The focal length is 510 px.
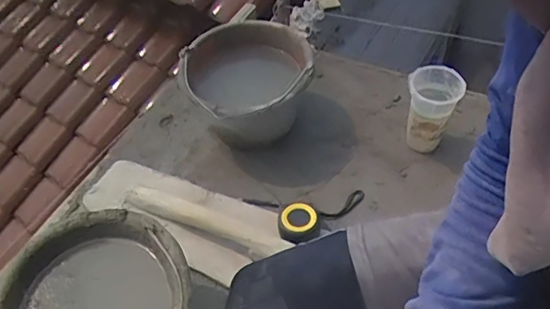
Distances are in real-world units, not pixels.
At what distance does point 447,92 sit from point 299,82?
0.26 meters

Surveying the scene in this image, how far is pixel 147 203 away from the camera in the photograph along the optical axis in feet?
2.83

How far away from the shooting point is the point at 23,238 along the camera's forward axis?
2.38 meters

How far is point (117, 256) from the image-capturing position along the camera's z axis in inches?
28.06

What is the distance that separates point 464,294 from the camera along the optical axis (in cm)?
41.9

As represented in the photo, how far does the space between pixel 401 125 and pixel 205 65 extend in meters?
0.39

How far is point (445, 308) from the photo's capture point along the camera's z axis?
41.7 centimetres

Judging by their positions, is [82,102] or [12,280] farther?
[82,102]

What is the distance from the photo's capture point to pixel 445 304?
418 mm

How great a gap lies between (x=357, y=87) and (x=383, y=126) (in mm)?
189

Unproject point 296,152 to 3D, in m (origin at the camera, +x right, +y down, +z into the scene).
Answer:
(0.039, -0.004, 0.952)

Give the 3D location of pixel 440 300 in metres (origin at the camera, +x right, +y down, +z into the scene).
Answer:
(0.136, 0.120, 0.422)

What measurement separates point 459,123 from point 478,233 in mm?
614

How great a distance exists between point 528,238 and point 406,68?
96.79 inches

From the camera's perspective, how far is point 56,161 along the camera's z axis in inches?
96.37

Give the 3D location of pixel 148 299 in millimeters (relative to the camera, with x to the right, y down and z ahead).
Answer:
(-173, 198, 700)

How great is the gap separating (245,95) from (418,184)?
36.9 centimetres

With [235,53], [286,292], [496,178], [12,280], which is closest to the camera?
[496,178]

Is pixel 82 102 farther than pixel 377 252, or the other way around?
pixel 82 102

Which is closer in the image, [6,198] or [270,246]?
[270,246]

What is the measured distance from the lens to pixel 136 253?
2.351 ft

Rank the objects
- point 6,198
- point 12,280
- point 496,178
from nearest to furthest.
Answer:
1. point 496,178
2. point 12,280
3. point 6,198

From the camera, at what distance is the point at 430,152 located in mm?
976
